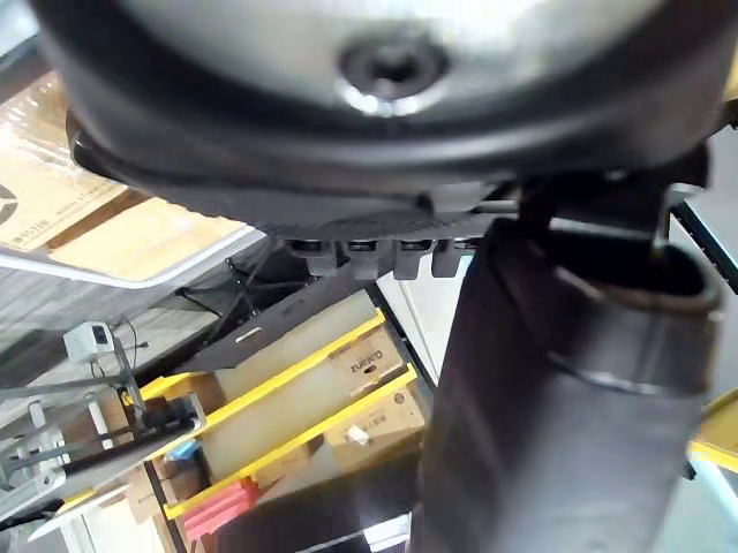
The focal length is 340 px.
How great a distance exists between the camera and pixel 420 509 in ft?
0.267

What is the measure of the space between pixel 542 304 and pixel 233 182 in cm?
5.0

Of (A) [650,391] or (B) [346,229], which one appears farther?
(B) [346,229]

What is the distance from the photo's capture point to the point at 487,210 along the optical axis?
0.065 metres

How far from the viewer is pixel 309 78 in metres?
0.044

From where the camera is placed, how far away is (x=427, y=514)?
0.077 m

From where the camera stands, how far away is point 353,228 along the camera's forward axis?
2.99 inches

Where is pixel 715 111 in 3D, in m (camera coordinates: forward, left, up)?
(0.046, -0.044, 0.025)

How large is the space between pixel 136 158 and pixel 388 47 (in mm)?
41

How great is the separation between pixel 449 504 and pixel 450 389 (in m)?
0.024

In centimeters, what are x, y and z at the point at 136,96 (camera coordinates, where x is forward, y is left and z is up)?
(4.6, 3.3, 2.7)

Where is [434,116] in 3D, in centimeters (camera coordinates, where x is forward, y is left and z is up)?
(4.7, -0.7, 2.4)

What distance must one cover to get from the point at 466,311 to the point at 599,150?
3.1 cm

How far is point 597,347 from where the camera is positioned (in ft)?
0.149

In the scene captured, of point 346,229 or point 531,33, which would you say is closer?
point 531,33

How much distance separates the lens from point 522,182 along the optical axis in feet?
0.175

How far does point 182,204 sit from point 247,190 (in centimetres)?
1.7

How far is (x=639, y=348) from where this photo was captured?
0.145 ft

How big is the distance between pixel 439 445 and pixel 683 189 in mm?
60

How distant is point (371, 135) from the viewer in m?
0.048
